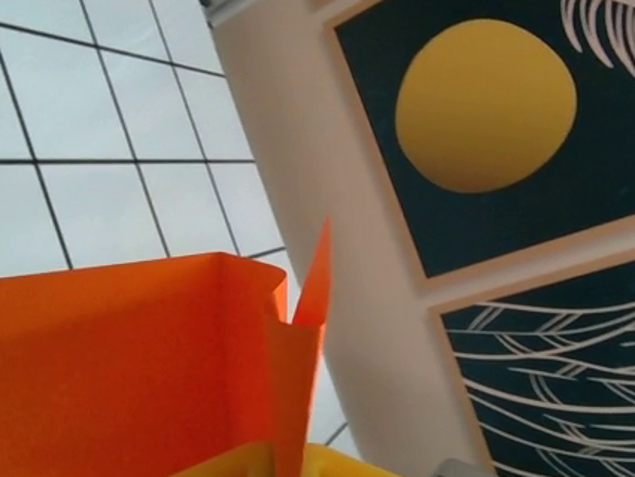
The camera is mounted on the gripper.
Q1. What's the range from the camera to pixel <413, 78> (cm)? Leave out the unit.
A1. 66.2

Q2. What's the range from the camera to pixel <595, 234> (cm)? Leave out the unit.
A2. 60.7

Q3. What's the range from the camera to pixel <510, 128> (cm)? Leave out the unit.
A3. 62.8

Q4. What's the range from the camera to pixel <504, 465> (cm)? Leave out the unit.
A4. 66.2

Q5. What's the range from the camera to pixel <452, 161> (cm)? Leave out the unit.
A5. 65.3

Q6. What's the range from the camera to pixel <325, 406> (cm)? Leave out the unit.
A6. 60.6

